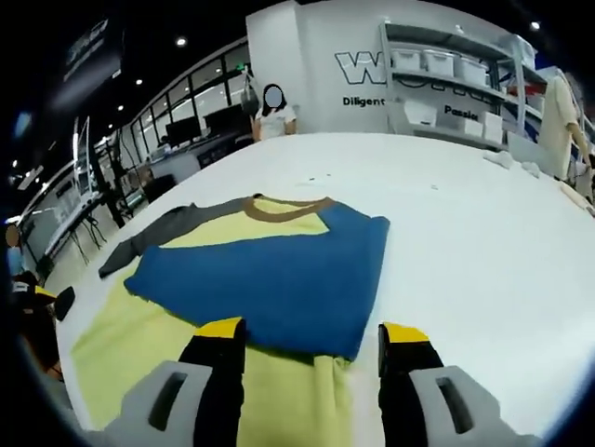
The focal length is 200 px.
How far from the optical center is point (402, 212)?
0.237m

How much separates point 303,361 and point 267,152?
2.161 ft

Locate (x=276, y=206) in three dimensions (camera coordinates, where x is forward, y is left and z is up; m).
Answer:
(0.283, 0.046, 0.040)

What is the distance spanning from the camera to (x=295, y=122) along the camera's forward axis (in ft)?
5.721

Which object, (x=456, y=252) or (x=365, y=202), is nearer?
(x=456, y=252)

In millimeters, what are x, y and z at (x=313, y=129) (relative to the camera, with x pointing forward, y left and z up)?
(2321, -70, 1359)

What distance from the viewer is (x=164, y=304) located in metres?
0.152

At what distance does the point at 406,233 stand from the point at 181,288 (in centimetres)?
25.0

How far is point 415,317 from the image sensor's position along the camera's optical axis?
12.4cm

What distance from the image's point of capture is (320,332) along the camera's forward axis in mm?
124

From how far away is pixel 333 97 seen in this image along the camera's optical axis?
1994 millimetres

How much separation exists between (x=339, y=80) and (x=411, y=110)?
0.965 meters

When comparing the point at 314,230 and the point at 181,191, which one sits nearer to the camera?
the point at 314,230

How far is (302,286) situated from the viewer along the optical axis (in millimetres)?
160

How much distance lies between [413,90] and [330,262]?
2.520 metres

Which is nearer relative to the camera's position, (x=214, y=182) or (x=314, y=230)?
(x=314, y=230)

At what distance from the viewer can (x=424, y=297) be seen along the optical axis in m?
0.136
